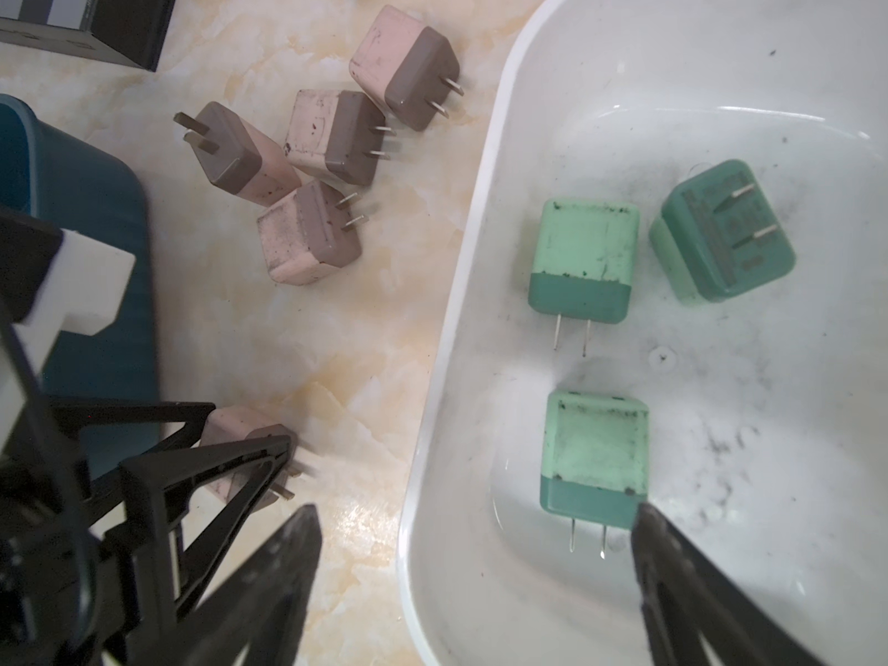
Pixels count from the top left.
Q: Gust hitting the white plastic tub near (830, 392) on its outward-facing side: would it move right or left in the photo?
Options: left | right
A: left
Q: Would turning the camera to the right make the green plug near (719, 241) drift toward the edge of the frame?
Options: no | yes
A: no
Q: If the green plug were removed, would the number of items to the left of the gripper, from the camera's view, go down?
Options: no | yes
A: no
